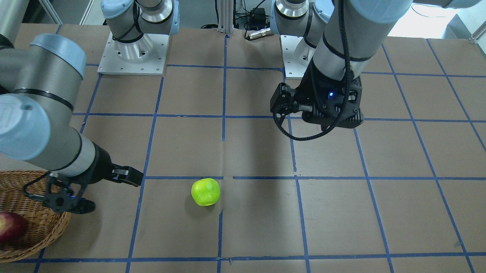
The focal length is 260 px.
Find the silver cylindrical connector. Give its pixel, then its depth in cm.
(262, 32), 117.3 cm
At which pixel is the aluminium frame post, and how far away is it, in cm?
(225, 7), 109.2 cm
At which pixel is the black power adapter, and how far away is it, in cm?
(258, 19), 221.5 cm
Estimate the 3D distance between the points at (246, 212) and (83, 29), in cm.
106.1
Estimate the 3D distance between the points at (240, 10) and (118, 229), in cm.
208.9
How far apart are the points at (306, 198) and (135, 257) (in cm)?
52.4
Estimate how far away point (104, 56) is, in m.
1.082
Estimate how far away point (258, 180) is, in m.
0.849
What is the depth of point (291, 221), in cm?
79.5
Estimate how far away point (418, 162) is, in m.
0.911
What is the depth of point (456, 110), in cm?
103.8
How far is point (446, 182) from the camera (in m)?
0.880
